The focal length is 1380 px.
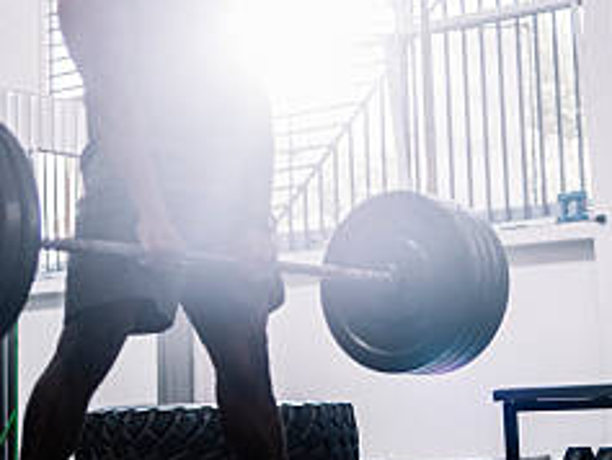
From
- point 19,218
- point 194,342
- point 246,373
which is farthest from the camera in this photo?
point 194,342

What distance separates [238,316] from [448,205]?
1.97 ft

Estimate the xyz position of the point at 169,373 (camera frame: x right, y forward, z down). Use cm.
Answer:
(-67, 684, 70)

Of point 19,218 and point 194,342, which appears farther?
point 194,342

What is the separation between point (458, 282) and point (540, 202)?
4006mm

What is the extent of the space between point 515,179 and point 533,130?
0.25 meters

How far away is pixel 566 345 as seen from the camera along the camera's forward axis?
6.22 meters

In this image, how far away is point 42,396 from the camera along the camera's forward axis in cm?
194

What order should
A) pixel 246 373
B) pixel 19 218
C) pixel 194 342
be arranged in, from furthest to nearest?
pixel 194 342 → pixel 246 373 → pixel 19 218

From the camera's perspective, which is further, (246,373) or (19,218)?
(246,373)

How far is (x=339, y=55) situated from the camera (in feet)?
23.2

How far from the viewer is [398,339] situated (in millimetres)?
2575

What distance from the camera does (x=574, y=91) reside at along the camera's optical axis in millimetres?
6360

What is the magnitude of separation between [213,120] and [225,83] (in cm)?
6

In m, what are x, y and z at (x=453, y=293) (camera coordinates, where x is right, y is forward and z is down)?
(0.27, 2.51, 0.11)

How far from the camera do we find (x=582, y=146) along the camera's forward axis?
6.33 m

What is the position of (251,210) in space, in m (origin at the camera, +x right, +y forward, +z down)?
(-0.09, 2.19, -0.03)

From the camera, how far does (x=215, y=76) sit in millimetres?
2166

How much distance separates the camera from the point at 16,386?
21.4ft

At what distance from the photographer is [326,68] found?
712cm

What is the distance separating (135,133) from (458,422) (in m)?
4.66

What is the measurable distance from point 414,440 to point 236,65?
15.0 ft
